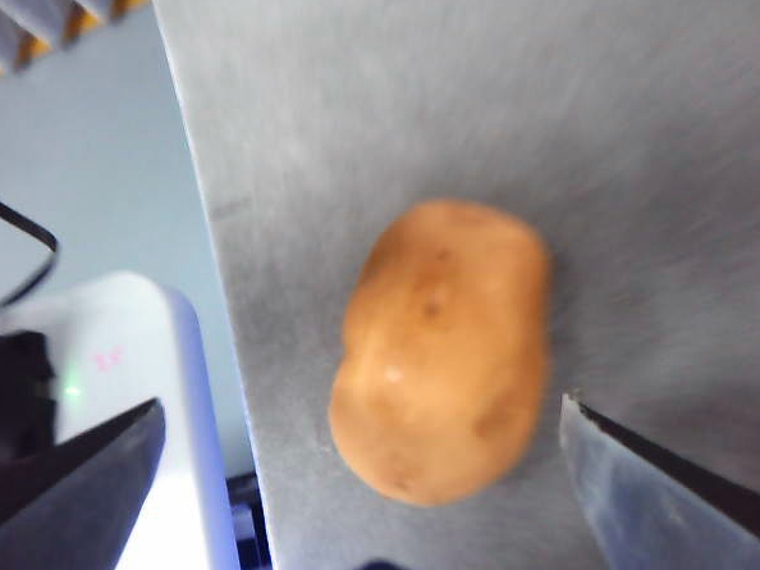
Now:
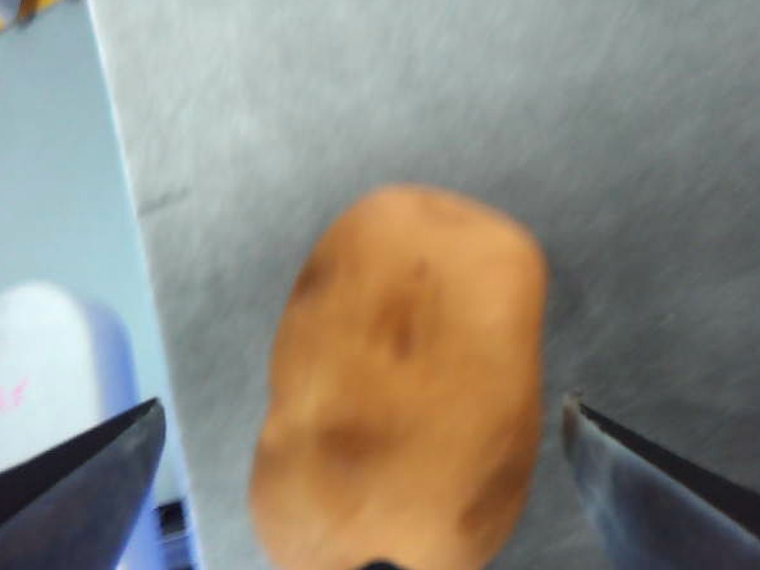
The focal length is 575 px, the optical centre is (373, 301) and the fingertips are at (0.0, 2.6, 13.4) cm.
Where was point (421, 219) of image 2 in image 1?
[449, 222]
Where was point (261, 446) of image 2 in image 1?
[335, 384]
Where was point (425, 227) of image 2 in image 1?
[451, 227]
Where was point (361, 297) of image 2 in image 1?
[402, 277]
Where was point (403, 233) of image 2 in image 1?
[435, 232]
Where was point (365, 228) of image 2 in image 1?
[408, 230]
